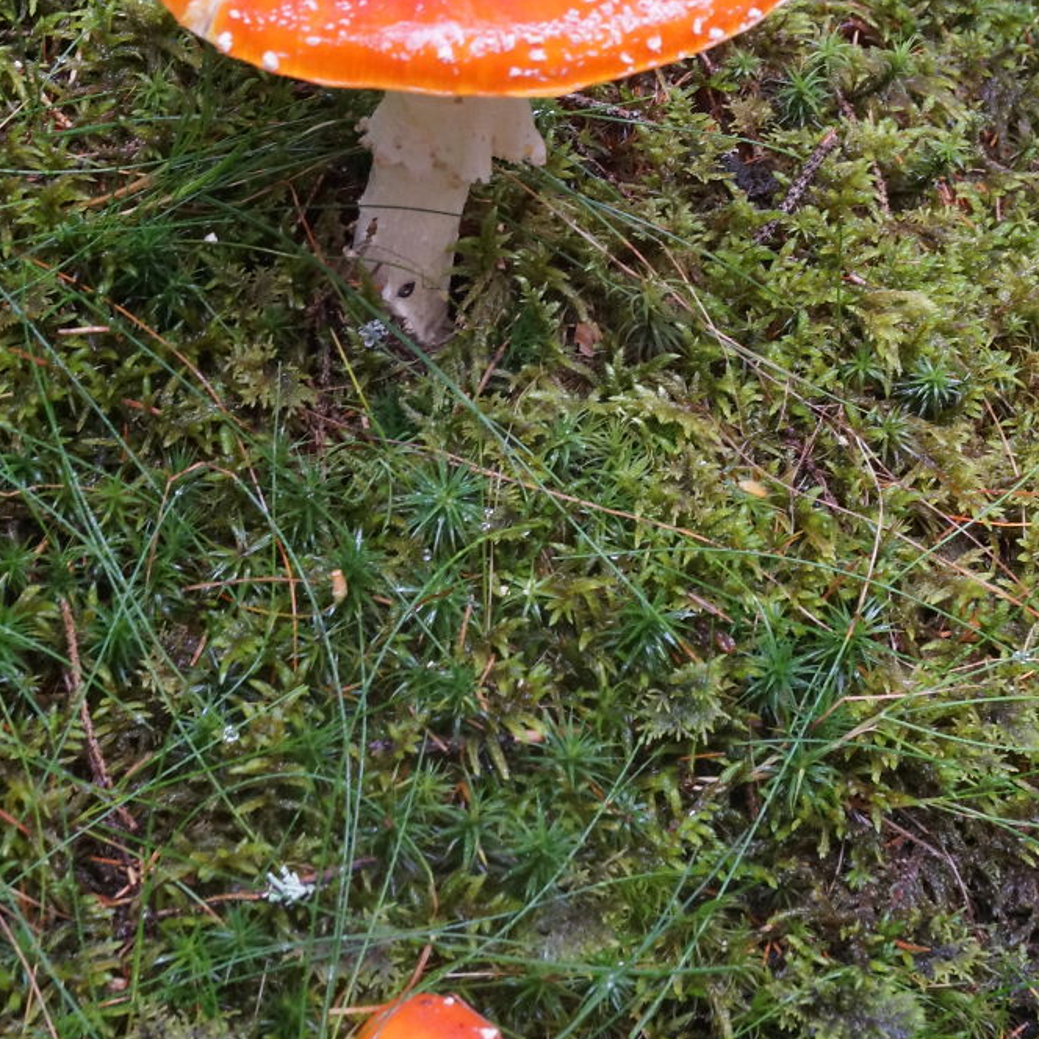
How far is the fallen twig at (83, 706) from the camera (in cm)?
65.1
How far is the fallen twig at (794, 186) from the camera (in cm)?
78.5
